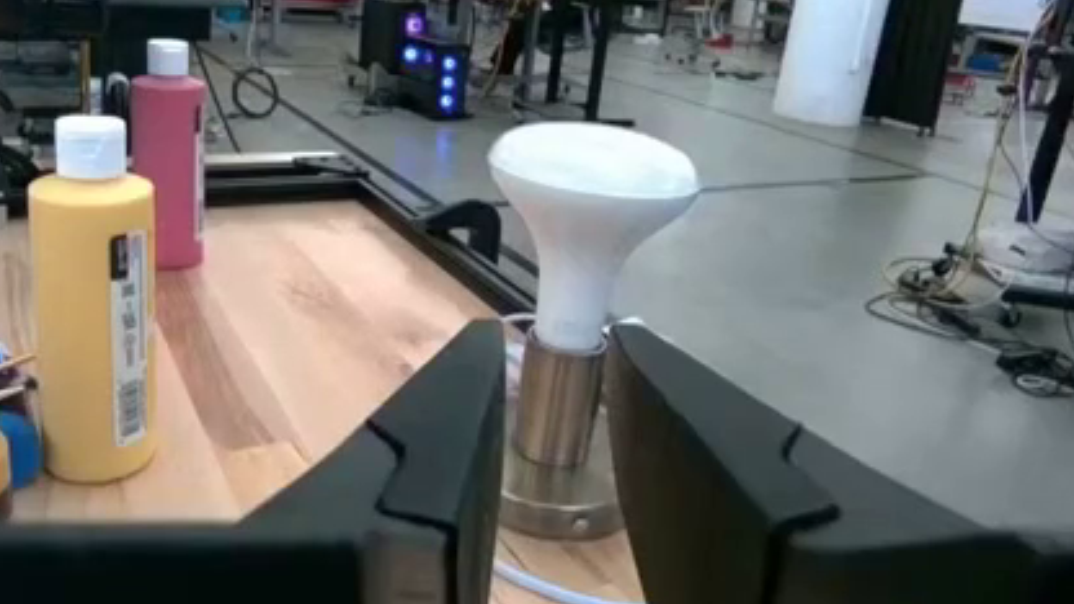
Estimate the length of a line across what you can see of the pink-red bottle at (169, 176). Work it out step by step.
Actual size ≈ 16.4 cm
Edges: (169, 40), (169, 267)
Apparent size = 267 − 40 = 227 px
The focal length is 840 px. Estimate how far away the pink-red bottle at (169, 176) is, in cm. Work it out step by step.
Depth = focal length × actual size / apparent size = 840 × 16.4 / 227 = 60.7 cm
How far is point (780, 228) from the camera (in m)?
3.983
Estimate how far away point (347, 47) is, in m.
6.323
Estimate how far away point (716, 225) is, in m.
3.912
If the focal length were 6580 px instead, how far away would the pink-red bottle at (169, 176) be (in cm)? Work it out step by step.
Depth = focal length × actual size / apparent size = 6580 × 16.4 / 227 = 475.4 cm
